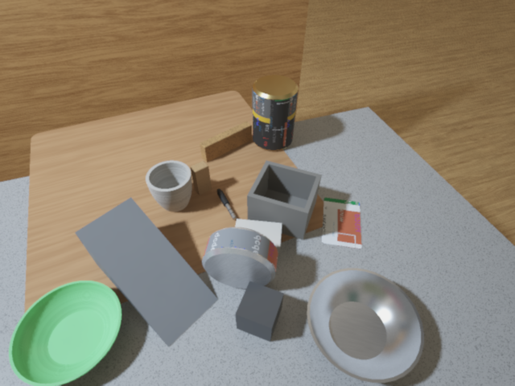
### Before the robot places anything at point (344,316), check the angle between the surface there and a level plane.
approximately 0 degrees

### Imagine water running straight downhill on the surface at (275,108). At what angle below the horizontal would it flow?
approximately 90 degrees

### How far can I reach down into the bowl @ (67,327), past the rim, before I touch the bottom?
approximately 0.9 inches

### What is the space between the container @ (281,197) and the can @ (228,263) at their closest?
approximately 2.3 inches

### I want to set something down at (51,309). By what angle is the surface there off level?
approximately 43 degrees

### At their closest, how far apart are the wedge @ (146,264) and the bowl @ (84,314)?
approximately 0.3 inches

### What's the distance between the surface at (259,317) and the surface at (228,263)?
approximately 2.5 inches

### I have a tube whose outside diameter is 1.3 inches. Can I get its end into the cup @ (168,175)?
yes

